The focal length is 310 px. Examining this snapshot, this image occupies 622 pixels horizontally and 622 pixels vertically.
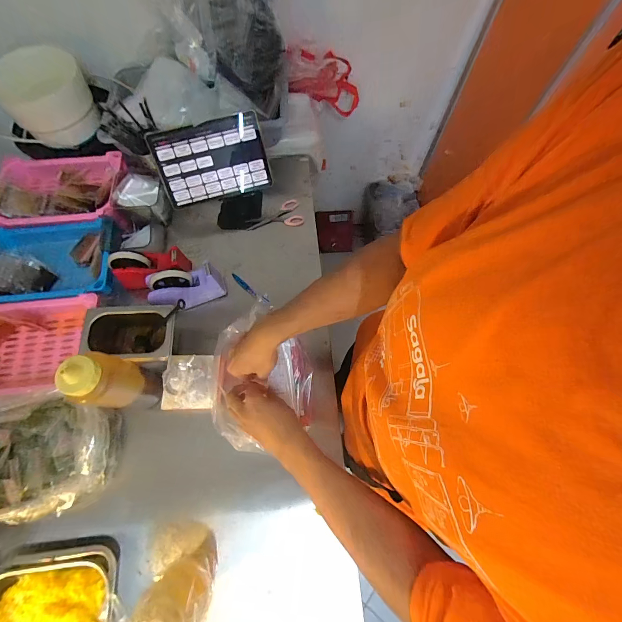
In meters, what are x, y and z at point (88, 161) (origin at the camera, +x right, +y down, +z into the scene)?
(-0.569, -0.383, 0.791)

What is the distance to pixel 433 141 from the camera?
1173 mm

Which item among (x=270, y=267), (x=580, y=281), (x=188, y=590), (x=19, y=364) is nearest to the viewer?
(x=580, y=281)

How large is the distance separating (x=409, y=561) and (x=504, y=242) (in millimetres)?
323

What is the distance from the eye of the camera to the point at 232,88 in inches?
28.91

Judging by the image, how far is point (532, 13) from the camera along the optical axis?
2.690ft

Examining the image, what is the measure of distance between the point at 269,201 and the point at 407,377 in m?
0.836

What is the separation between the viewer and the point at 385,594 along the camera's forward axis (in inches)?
12.38

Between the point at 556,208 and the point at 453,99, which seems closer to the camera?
the point at 556,208

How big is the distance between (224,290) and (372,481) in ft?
1.615

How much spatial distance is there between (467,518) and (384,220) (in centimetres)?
126.7

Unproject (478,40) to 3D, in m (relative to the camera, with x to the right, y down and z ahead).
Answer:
(0.463, -0.748, 0.857)

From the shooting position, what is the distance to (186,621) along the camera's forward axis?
0.402m

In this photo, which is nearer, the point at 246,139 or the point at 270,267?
the point at 246,139

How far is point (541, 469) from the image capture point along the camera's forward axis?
0.171 m

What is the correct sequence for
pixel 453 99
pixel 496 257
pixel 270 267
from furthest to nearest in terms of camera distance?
pixel 453 99, pixel 270 267, pixel 496 257

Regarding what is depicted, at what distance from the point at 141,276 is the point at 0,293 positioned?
289mm

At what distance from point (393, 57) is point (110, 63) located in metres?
0.864

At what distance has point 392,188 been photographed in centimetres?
136.3

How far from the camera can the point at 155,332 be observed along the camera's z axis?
687mm

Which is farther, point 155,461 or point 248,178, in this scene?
point 248,178

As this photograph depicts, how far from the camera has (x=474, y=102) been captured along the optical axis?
102.6cm

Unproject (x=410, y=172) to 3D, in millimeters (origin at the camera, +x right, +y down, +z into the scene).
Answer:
(418, -580, 1299)
